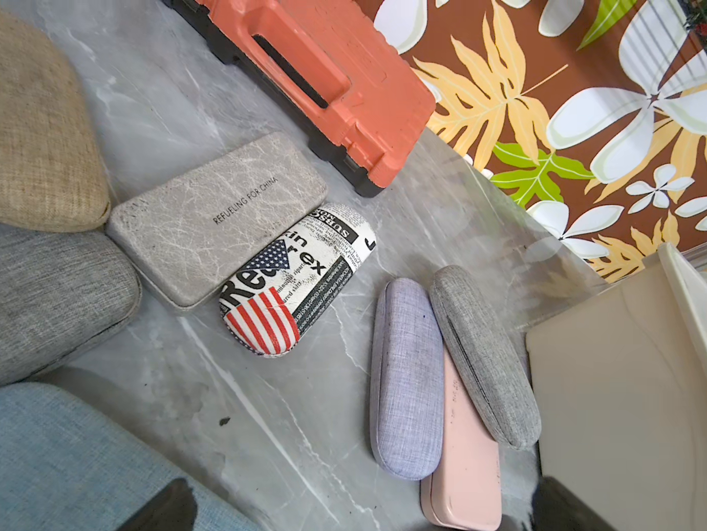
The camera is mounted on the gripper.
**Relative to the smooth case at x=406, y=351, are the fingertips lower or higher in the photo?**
lower

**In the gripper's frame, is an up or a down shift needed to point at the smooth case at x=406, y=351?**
down

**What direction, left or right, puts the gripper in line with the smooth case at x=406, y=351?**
right

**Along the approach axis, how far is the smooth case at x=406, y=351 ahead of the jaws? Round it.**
about 17 cm

